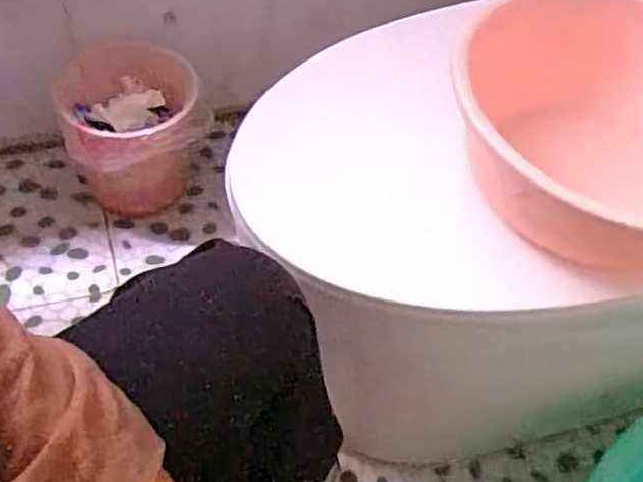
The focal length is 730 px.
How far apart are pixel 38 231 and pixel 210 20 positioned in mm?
481

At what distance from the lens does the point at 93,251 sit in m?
1.078

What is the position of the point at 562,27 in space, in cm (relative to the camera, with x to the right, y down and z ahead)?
(21.6, -19.3, 67.1)

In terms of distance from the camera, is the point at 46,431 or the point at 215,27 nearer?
the point at 46,431

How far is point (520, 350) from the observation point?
3.129 ft

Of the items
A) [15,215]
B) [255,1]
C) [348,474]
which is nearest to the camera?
[348,474]

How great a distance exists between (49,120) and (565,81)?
0.793 metres

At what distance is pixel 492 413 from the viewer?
0.947 m

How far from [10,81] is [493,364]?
2.660 ft

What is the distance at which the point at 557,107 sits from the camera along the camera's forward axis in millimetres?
695

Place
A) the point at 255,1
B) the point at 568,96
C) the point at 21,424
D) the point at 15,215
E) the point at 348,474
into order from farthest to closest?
the point at 255,1, the point at 15,215, the point at 348,474, the point at 568,96, the point at 21,424

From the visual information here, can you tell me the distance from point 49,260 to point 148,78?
0.318m

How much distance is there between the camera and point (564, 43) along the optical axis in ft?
2.216

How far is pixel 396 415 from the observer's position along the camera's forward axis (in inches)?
37.22

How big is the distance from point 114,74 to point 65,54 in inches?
3.10

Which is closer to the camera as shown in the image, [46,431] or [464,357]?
[46,431]

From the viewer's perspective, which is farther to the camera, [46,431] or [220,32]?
[220,32]

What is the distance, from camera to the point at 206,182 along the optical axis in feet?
3.836

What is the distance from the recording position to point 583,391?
948mm

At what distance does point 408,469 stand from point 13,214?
0.709 m

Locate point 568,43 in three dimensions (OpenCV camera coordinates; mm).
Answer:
(223, -179, 675)

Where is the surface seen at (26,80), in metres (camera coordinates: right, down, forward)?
(-0.452, -0.247, 1.082)

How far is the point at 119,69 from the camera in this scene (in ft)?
3.597
